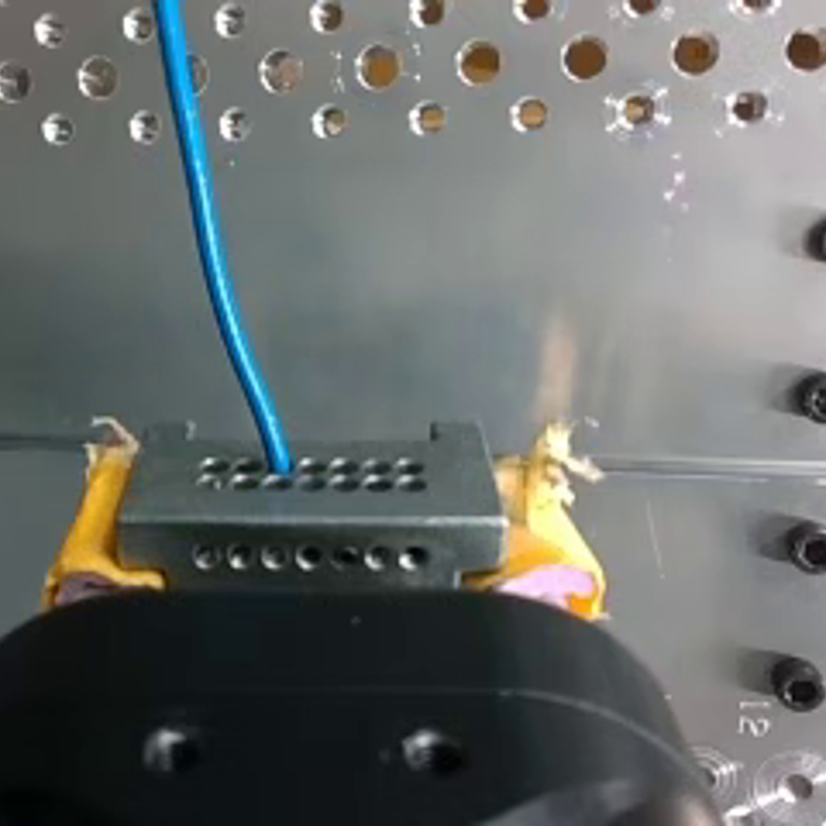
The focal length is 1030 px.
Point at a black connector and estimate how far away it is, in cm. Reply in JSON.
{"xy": [800, 686], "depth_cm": 21.5}
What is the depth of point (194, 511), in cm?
11.5
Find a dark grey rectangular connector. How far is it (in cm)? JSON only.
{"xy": [383, 517], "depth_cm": 11.4}
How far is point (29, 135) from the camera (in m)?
0.226
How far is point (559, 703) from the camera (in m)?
0.077
